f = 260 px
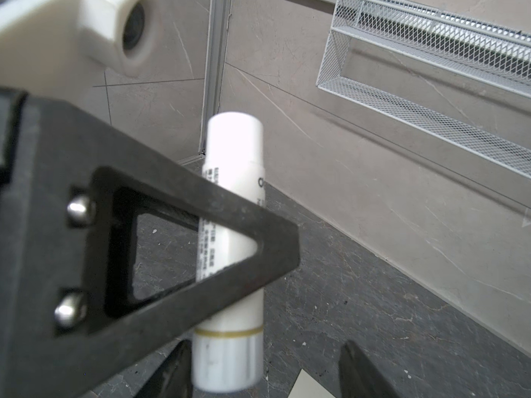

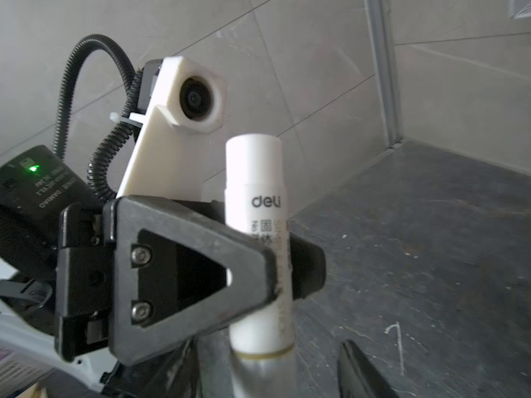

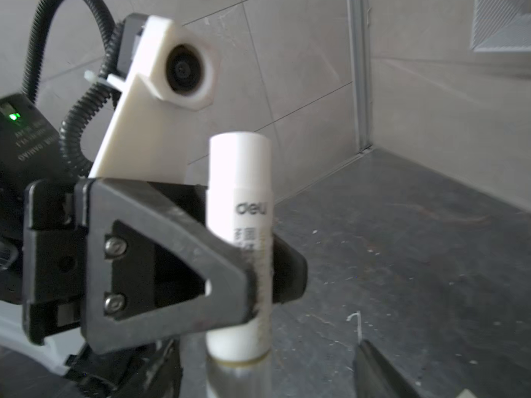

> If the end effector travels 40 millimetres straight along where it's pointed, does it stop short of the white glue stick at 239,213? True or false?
False.
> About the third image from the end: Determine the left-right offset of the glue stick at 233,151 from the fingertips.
Left 12 millimetres.
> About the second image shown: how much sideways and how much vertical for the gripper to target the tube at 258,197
Left 2 millimetres; up 47 millimetres.
